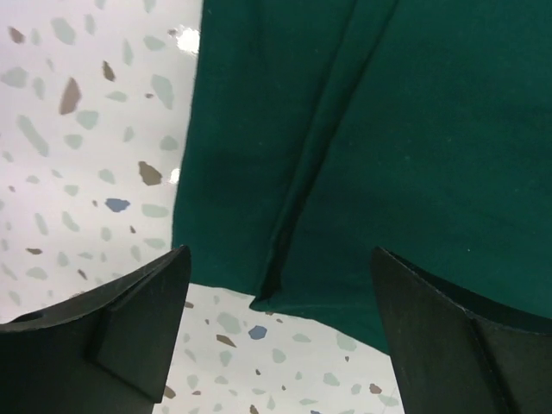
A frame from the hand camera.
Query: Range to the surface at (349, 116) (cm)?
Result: 17.3 cm
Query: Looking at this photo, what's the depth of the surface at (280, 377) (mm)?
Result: 277 mm
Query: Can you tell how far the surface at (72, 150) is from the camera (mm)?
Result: 242 mm
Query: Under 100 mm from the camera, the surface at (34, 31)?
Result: no
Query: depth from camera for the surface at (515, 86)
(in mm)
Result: 154 mm
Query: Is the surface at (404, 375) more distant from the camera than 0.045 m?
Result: yes
